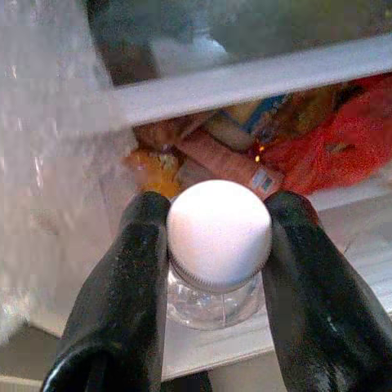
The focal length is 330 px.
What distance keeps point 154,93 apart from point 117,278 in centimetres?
19.4

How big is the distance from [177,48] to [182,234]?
0.875 ft

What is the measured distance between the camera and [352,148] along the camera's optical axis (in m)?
0.389

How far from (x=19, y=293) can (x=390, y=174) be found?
41.6 cm

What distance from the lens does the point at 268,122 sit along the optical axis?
0.412 m

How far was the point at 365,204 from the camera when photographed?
18.55 inches

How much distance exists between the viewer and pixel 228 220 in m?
0.089

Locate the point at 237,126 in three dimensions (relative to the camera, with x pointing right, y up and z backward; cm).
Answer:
(5.0, 8.4, -40.2)

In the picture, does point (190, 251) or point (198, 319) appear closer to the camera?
point (190, 251)

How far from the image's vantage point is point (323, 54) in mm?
259

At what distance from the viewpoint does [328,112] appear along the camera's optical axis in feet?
1.278

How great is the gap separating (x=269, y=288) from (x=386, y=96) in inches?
14.07

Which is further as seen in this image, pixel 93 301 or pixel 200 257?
pixel 200 257

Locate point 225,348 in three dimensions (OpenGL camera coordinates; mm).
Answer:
(54, -282, -620)

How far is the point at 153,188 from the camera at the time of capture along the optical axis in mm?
394

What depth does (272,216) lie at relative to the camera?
0.090 m

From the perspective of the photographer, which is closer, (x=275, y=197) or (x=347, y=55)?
(x=275, y=197)
